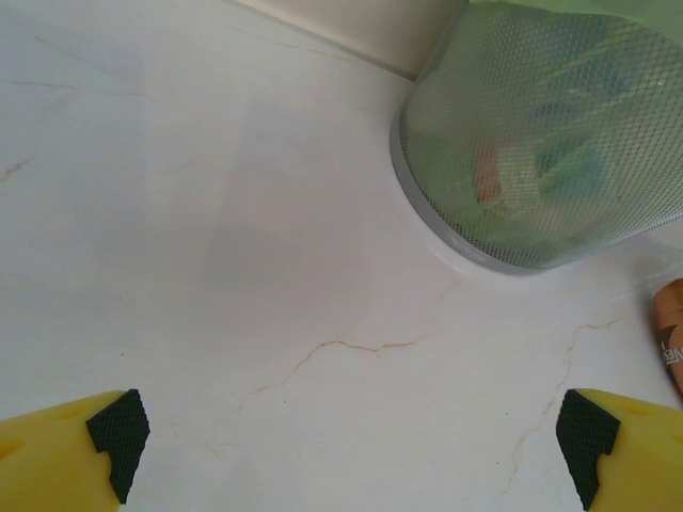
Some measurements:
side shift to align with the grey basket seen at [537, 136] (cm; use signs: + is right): 11.4
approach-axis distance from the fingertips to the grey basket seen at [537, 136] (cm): 18.9
